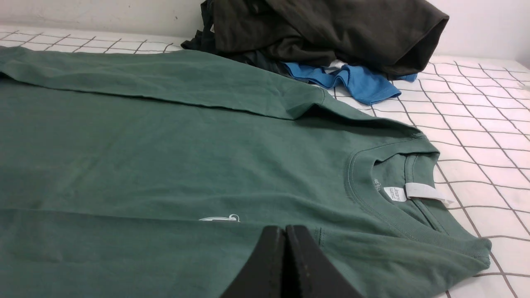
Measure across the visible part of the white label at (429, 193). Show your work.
Real span ~ 4.1 cm
Edges: (405, 189), (448, 197)
Span in the image = sqrt((448 - 405)**2 + (197 - 189)**2) = 44 px
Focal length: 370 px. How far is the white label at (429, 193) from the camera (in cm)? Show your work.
Depth = focal length * real span / span in the image = 370 * 4.1 / 44 = 34.5 cm
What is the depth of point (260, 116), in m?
0.478
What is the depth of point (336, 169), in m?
0.392
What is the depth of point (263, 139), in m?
0.432
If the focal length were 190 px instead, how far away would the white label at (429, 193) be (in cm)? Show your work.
Depth = focal length * real span / span in the image = 190 * 4.1 / 44 = 17.7 cm
